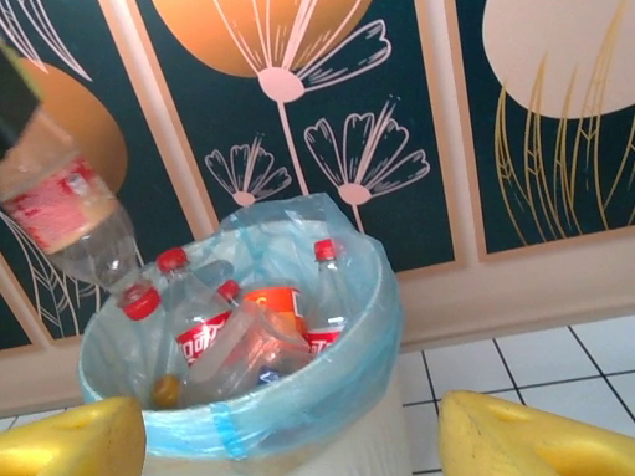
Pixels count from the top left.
Would it be wrong to say the gripper is to the right of the held bottle seen at (x=68, y=216) in the wrist camera image? no
After a horizontal flip of this photo, the gripper would be on which side of the held bottle seen at (x=68, y=216): left or right? left
